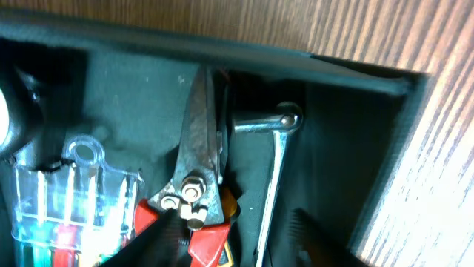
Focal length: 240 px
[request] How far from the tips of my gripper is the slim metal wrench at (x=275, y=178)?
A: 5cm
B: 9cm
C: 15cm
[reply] A
